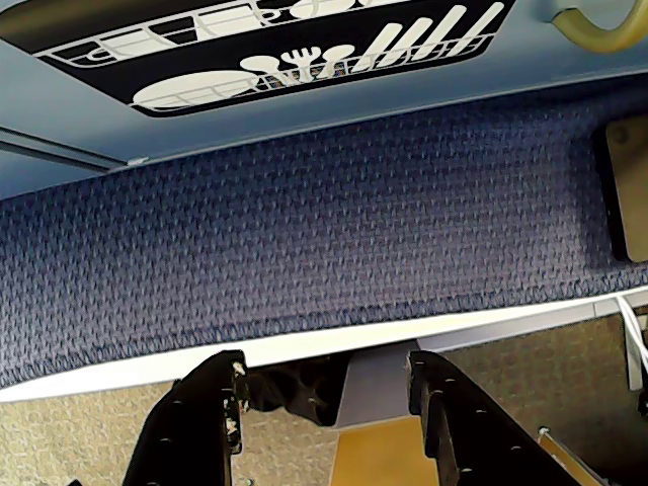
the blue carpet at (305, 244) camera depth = 0.33 m
